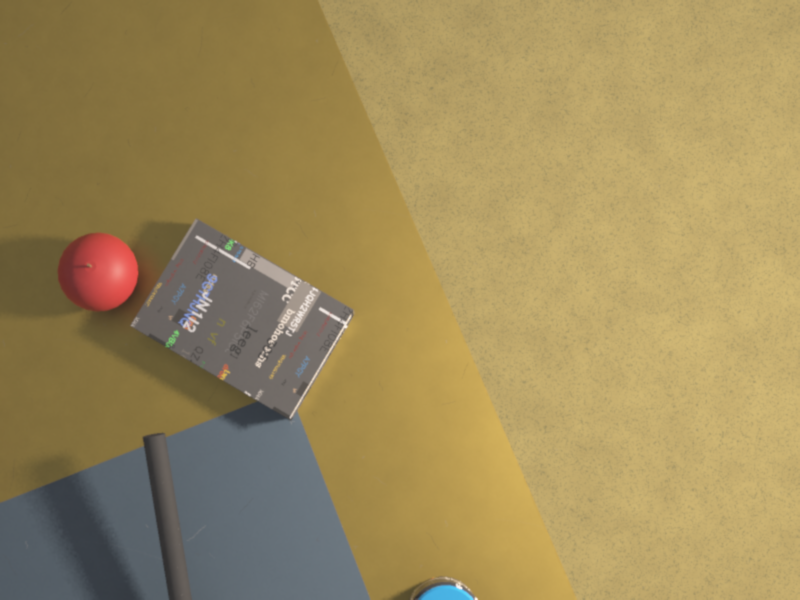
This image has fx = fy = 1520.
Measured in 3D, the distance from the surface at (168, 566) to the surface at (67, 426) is 0.18 m.
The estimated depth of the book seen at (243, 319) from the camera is 1.50 m.
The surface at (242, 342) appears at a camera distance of 1.50 m.
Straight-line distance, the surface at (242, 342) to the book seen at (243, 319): 0.02 m.
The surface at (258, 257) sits 1.51 m from the camera.
